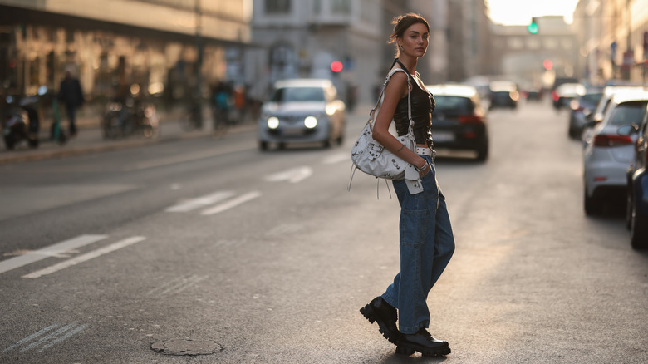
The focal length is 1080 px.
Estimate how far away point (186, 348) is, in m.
5.758
